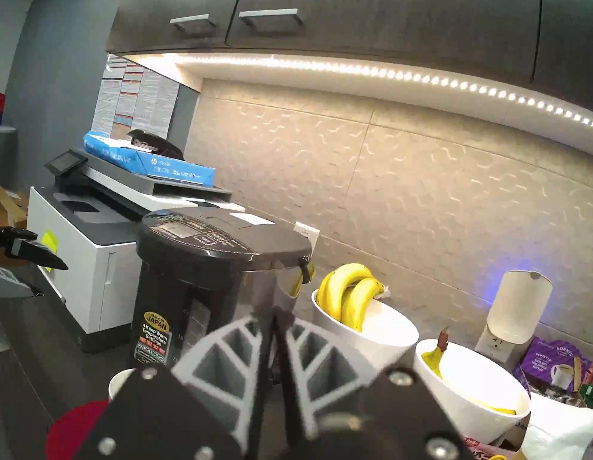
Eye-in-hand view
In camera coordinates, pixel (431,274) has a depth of 66.0 centimeters.
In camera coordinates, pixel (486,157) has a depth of 60.4 centimeters.
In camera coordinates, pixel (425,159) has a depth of 66.1 centimeters.
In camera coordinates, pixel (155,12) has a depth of 56.7 centimeters.
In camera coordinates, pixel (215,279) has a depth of 31.0 centimeters.
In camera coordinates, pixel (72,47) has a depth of 156.8 centimeters.
